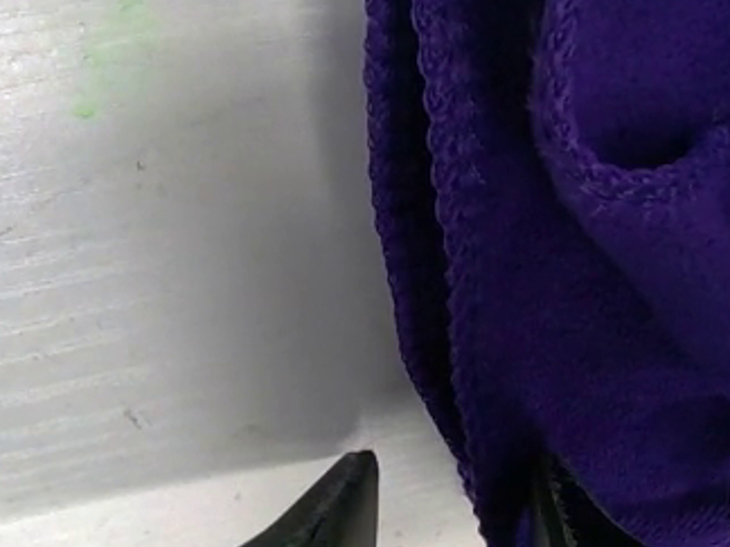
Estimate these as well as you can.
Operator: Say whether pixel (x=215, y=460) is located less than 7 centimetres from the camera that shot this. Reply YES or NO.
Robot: NO
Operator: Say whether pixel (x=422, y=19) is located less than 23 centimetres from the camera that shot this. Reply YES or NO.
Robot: YES
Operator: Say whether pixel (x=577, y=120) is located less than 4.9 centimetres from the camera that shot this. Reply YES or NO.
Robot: NO
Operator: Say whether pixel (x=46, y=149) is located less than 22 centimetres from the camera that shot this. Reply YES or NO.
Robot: YES
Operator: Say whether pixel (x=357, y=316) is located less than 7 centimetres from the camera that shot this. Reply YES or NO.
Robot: NO
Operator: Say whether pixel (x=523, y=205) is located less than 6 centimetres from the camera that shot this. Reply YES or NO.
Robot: NO
